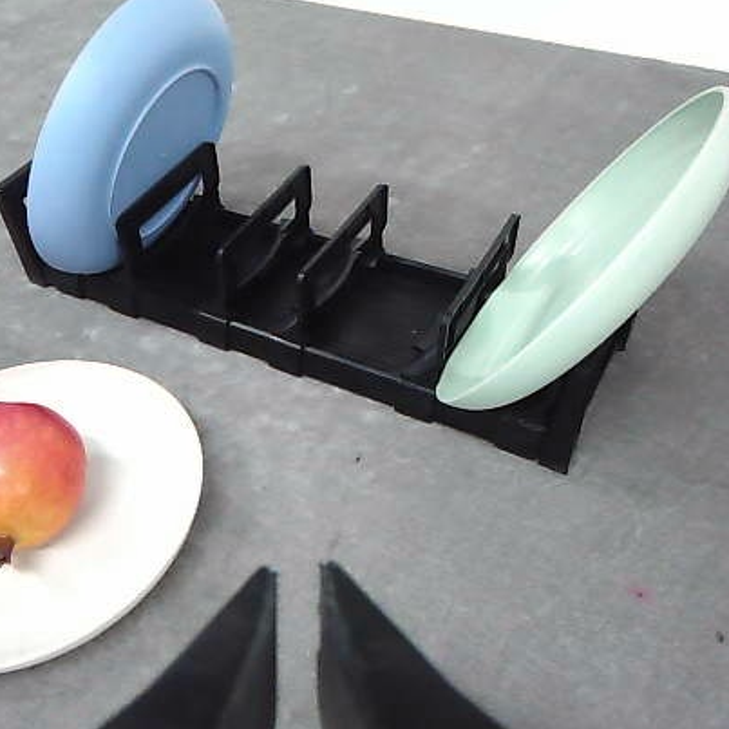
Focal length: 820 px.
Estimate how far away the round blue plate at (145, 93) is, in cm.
49.9
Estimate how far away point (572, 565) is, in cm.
40.8
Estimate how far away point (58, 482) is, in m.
0.409
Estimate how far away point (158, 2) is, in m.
0.456
